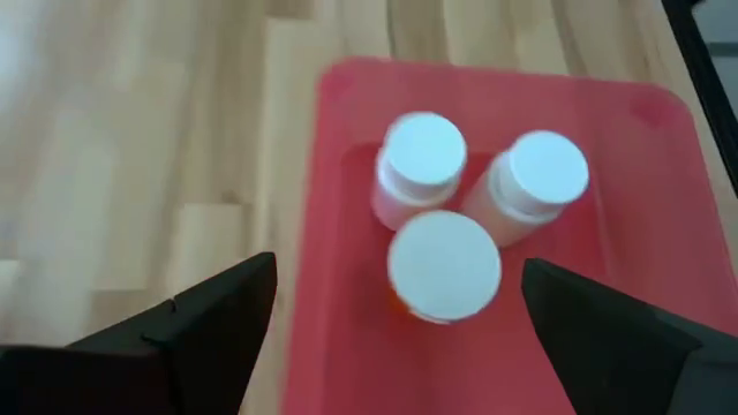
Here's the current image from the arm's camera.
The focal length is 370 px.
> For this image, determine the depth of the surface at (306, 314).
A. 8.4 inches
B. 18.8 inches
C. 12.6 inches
A. 8.4 inches
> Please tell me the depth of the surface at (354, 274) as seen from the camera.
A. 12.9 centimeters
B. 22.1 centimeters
B. 22.1 centimeters
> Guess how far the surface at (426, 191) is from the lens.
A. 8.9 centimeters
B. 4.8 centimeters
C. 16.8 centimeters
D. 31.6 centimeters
C. 16.8 centimeters
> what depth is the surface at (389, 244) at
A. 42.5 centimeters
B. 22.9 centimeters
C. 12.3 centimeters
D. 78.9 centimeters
B. 22.9 centimeters
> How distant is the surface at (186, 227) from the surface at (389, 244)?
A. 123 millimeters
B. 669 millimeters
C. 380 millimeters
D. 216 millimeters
A. 123 millimeters
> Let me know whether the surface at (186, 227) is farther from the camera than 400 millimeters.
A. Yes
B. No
B. No
